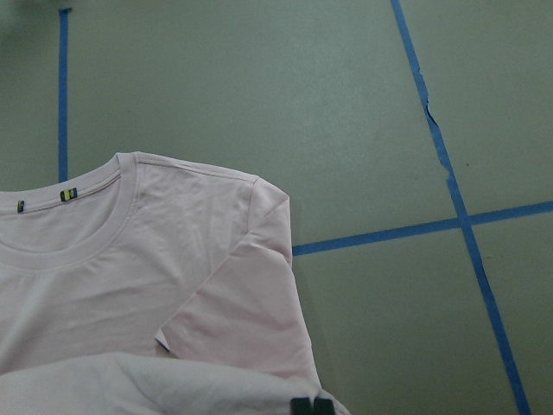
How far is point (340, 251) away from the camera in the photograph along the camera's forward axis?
386 mm

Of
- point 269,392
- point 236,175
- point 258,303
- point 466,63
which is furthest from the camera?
point 466,63

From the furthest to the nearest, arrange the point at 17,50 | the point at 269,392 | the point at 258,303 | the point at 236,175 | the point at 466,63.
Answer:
the point at 17,50 > the point at 466,63 > the point at 236,175 > the point at 258,303 > the point at 269,392

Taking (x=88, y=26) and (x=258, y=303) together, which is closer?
(x=258, y=303)

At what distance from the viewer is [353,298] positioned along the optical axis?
372 mm

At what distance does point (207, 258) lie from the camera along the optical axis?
0.390m

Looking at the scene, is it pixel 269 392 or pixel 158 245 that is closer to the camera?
pixel 269 392

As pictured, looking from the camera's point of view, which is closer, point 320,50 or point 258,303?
point 258,303

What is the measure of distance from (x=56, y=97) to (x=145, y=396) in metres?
0.355

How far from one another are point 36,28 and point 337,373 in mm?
523

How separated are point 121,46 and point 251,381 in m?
0.411

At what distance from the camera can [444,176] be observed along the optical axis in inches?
15.93

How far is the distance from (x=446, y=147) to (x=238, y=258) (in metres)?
0.241

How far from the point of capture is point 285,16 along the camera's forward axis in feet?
1.561

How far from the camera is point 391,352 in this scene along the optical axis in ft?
1.167

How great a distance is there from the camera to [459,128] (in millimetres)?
421

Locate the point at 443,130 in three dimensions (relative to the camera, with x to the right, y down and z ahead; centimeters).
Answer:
(17.5, -7.9, 42.0)

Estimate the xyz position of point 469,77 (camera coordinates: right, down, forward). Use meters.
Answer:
(0.211, -0.142, 0.439)

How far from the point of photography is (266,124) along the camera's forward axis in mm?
432

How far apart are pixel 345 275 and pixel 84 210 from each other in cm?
27.2

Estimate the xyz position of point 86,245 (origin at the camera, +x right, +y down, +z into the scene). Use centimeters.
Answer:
(-19.0, 3.9, 39.8)

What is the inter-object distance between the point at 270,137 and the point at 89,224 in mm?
207

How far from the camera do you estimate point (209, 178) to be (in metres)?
0.415
